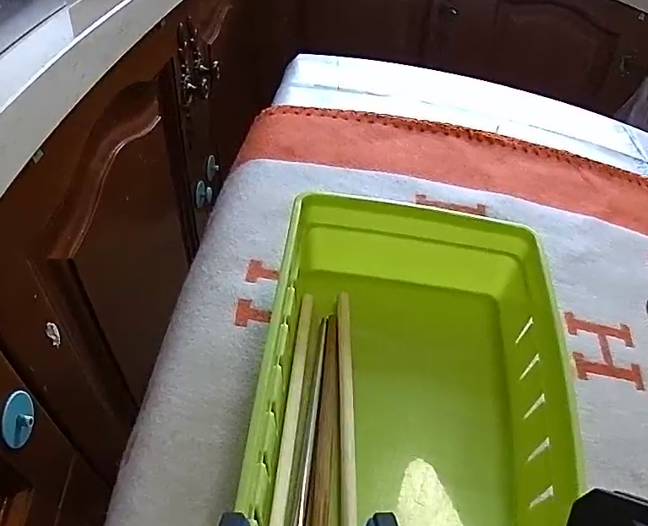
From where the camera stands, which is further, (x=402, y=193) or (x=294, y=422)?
(x=402, y=193)

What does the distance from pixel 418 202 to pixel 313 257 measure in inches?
3.74

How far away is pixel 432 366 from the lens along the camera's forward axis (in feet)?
0.771

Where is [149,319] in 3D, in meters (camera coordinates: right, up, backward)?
(-0.182, -0.054, -0.519)

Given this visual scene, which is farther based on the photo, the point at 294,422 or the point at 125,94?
the point at 125,94

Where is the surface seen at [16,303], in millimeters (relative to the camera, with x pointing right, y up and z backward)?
(-185, -15, -275)

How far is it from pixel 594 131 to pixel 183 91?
16.64 inches

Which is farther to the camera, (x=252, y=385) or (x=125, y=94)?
(x=125, y=94)

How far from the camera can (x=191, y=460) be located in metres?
0.196

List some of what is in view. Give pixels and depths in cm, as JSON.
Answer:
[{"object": "lime green tray", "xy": [542, 368], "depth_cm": 20.2}]

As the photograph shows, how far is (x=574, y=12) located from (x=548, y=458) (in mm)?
924

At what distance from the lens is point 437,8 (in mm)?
851

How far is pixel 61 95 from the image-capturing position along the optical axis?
268mm

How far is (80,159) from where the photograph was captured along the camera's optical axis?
1.142ft

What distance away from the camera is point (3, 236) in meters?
0.256

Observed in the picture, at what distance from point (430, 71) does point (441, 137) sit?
14.6cm

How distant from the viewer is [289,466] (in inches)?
7.45

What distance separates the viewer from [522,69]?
908 mm
